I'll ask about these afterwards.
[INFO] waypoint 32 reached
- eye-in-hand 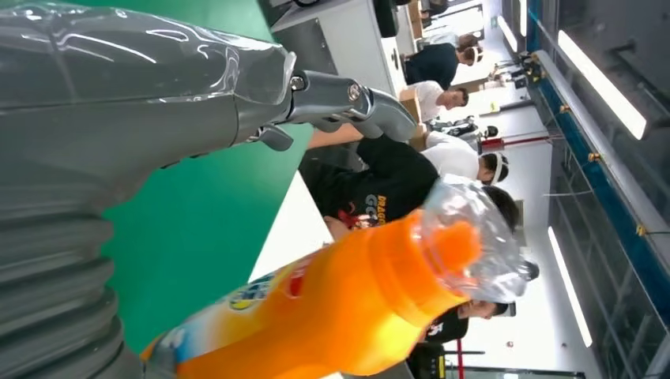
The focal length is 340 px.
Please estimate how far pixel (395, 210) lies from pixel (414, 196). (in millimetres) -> The segment joining pixel (395, 210) and pixel (414, 196) has a length of 77 mm.
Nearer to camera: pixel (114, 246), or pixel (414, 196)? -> Between pixel (114, 246) and pixel (414, 196), the one that comes first in depth is pixel (114, 246).
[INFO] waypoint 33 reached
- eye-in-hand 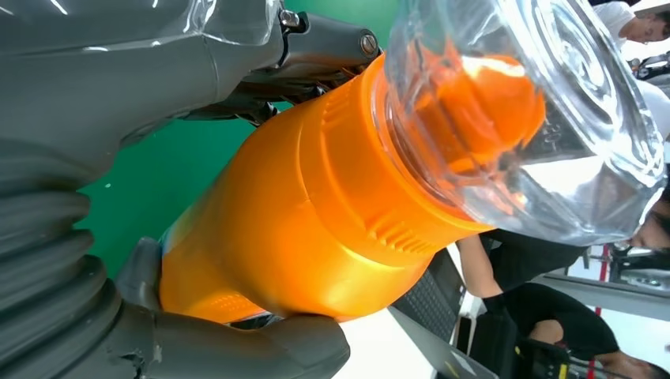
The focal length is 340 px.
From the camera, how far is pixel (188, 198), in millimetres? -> Pixel (188, 198) has a depth from the camera of 405 mm.
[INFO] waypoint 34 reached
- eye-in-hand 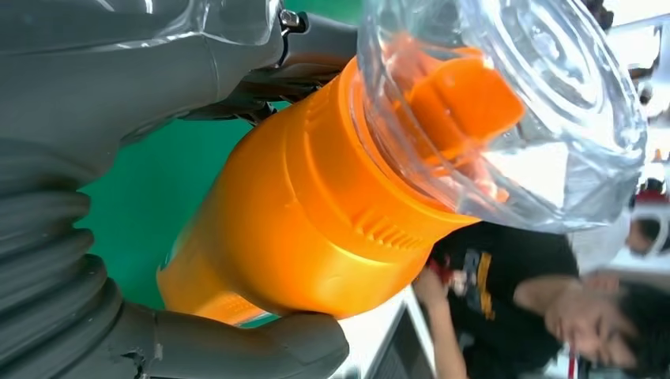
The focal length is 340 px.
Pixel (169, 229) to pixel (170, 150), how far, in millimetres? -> The 3D distance between pixel (169, 229) and pixel (170, 150) comes to 92 mm.
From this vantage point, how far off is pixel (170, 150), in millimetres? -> Along the camera's viewing axis, pixel (170, 150) is 400 mm out.
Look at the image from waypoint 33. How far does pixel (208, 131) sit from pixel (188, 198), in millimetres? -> The estimated distance from pixel (208, 131) to pixel (188, 198) is 89 mm.
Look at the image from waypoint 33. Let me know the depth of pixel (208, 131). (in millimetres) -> Looking through the camera, pixel (208, 131) is about 433 mm away.
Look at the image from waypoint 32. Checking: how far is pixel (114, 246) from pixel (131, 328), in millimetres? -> Pixel (114, 246) and pixel (131, 328) are 96 mm apart.
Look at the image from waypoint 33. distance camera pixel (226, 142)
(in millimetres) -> The camera sees pixel (226, 142) at a depth of 454 mm.
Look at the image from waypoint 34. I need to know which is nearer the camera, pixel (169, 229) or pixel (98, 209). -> Weighing pixel (169, 229) against pixel (98, 209) for camera distance, the nearer is pixel (98, 209).
